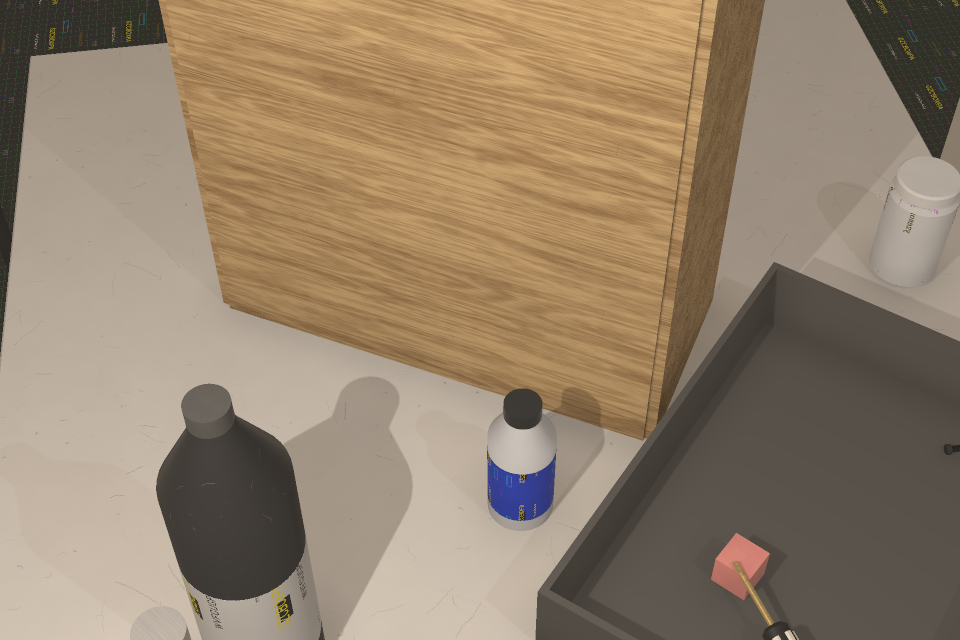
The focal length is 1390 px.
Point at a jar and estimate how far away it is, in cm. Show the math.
Position in the image: (916, 221)
Edges: (894, 284), (936, 158)
Span in pixels = √((936 - 894)² + (284 - 158)²) = 133 px
Physical span ≈ 12.5 cm
Distance from the camera = focal length · physical span / span in pixels = 1390 · 12.5 / 133 = 130.6 cm
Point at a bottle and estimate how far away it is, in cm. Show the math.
Position in the image: (237, 526)
Edges: (167, 529), (299, 505)
Span in pixels = √((299 - 167)² + (529 - 505)²) = 134 px
Physical span ≈ 8.4 cm
Distance from the camera = focal length · physical span / span in pixels = 1390 · 8.4 / 134 = 87.1 cm
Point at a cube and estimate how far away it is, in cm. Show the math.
Position in the image: (747, 561)
Edges: (725, 588), (754, 544)
Span in pixels = √((754 - 725)² + (588 - 544)²) = 53 px
Physical span ≈ 4.2 cm
Distance from the camera = focal length · physical span / span in pixels = 1390 · 4.2 / 53 = 110.2 cm
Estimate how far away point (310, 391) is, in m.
1.239
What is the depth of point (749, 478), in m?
1.170
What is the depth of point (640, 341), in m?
1.110
